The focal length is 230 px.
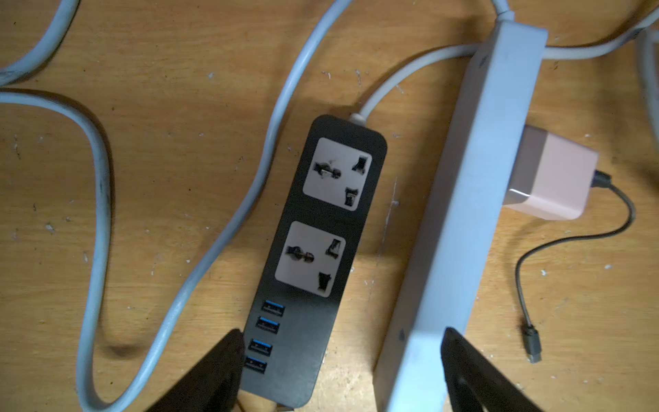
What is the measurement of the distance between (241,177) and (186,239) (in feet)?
0.19

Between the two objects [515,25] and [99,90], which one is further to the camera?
[99,90]

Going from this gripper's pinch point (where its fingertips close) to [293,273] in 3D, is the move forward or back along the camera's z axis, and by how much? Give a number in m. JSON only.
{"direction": "forward", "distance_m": 0.039}

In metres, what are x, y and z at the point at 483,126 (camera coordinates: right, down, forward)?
(0.080, -0.042, 0.127)

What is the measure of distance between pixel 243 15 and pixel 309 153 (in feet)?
0.40

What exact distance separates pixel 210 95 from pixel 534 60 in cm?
20.6

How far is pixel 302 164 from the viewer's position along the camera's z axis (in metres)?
0.14

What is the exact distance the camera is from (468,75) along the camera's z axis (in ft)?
0.52

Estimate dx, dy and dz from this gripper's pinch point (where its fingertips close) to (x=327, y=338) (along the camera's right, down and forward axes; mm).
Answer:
(-6, 20, 38)

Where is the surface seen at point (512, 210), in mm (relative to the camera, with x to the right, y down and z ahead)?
(125, 1, 166)

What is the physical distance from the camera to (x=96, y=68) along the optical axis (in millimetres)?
169

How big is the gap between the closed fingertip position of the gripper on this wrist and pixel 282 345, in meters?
0.05

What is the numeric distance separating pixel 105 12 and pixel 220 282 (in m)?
0.20

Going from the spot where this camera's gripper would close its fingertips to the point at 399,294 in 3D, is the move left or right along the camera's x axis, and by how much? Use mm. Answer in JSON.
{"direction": "right", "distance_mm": 42}

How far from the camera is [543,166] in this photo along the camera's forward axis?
130mm

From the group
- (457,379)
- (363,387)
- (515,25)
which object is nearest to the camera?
(457,379)

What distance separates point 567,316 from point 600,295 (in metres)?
0.03

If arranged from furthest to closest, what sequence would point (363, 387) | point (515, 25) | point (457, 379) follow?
point (363, 387), point (515, 25), point (457, 379)

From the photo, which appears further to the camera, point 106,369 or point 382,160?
point 106,369

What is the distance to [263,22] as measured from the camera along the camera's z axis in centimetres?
17.1

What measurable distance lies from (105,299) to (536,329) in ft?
1.00

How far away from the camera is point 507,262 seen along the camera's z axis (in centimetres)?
16.5

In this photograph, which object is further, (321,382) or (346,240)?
(321,382)

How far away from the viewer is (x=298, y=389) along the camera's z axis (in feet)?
0.43

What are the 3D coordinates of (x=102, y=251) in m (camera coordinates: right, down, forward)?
(-0.163, 0.028, 0.160)

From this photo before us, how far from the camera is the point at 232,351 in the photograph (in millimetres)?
87

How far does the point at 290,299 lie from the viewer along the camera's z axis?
0.438 feet
